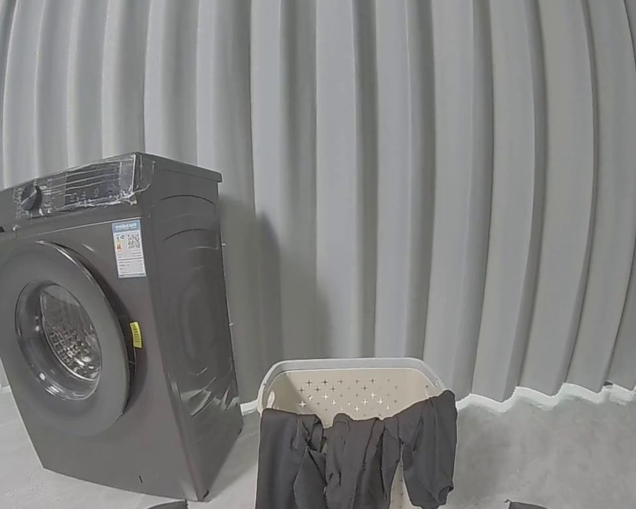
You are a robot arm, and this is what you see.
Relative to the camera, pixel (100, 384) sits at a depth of 65.6 cm.
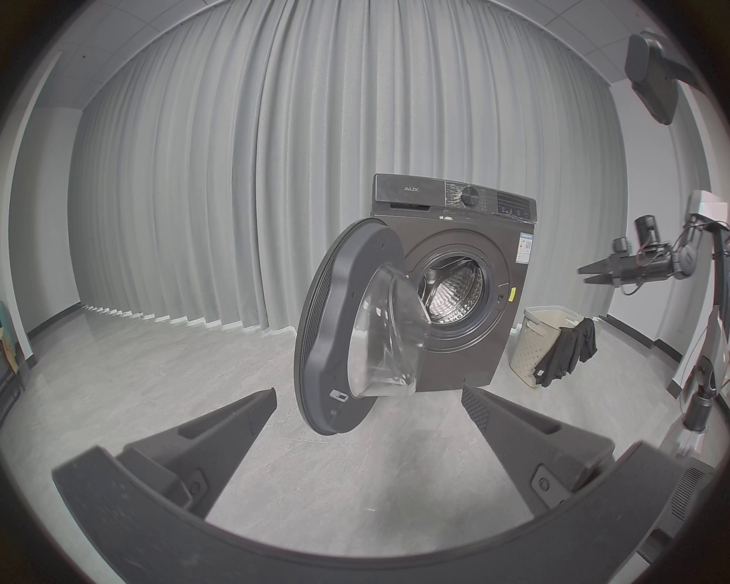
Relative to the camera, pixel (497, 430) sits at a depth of 6.4 cm.
